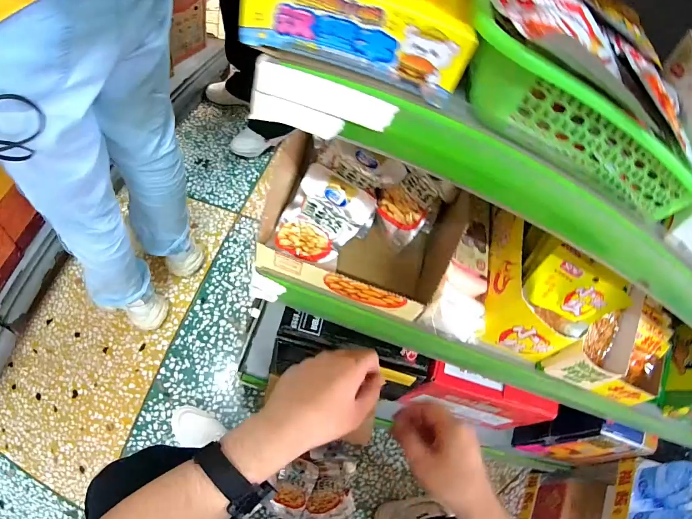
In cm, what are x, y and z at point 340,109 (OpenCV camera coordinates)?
(-0.1, -8.6, 21.0)

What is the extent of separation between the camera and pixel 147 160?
550mm

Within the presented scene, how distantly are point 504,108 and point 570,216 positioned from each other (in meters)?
0.094

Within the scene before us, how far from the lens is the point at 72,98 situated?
0.323 m

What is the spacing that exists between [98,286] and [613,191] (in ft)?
2.479

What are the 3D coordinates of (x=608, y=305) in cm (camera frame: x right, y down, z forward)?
(27.5, 3.9, 32.9)

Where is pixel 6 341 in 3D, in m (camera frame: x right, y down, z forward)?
(-0.787, 0.176, 0.620)

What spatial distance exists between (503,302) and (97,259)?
60.6 centimetres

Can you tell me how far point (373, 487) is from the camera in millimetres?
744

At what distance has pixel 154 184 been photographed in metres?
0.617

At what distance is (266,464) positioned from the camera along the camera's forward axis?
0.269 metres

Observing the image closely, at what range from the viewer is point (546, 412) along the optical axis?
0.557m

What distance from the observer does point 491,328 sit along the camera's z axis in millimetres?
421

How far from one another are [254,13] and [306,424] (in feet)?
0.977

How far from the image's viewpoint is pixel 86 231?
48.9cm

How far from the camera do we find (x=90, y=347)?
0.728 meters

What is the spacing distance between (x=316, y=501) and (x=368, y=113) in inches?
27.80

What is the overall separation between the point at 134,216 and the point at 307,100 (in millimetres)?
622
